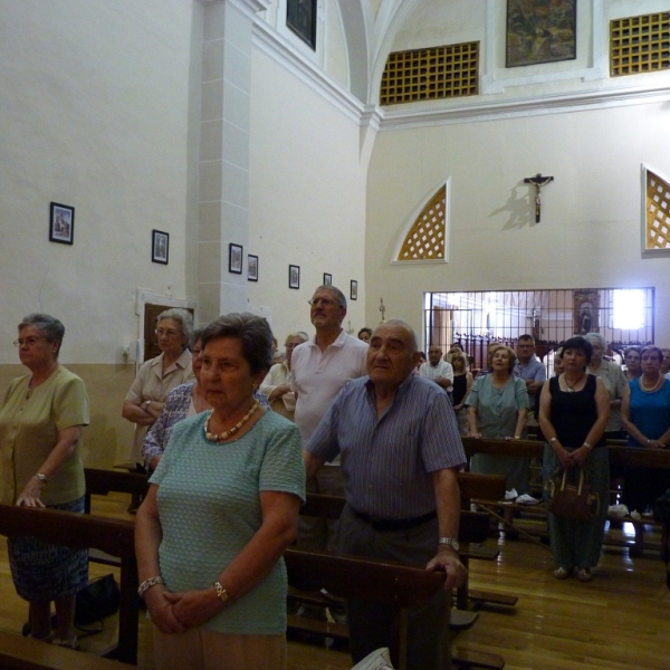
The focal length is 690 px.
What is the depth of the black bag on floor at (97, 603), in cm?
335.4
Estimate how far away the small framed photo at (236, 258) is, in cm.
782.4
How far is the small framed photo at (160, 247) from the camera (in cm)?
704.3
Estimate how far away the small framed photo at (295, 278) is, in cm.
951.6
